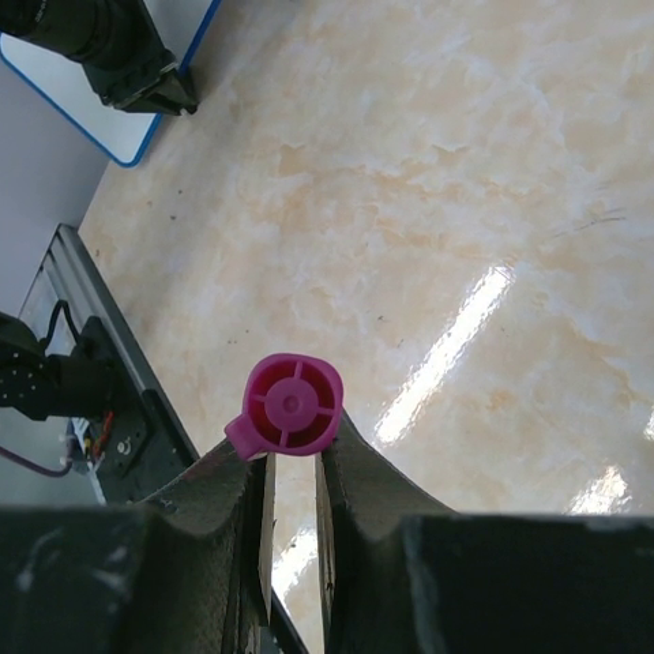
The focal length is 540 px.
Tell me the width of the pink-capped marker in the real world. Answer: Approx. 1.7 centimetres
I want to know how far the pink-capped marker is from the camera. Answer: Approx. 9.2 centimetres
